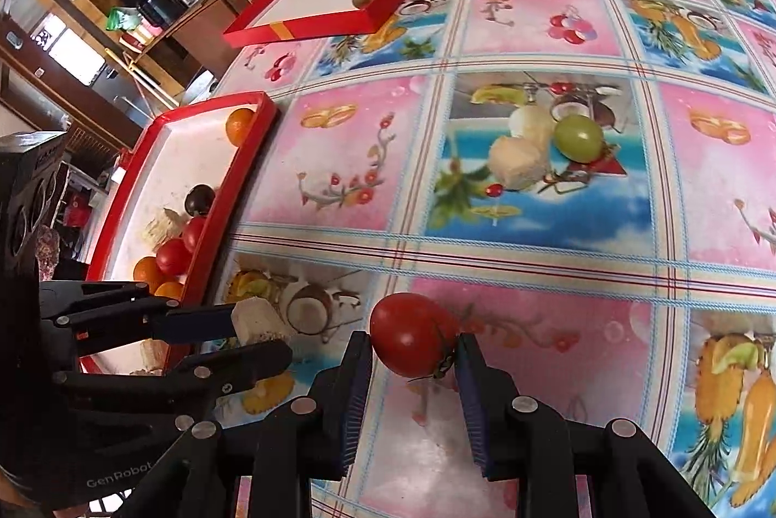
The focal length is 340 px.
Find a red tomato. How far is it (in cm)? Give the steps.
Pixel: (413, 341)
Edges: (369, 327), (455, 345)
Size in the image = sqrt((455 - 369)^2 + (345 - 327)^2) = 88 px
Actual size ≈ 3.1 cm
Depth = focal length * actual size / size in the image = 340 * 3.1 / 88 = 12.0 cm
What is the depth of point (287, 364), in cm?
14.5
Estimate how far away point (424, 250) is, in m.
0.178
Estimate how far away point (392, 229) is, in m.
0.190
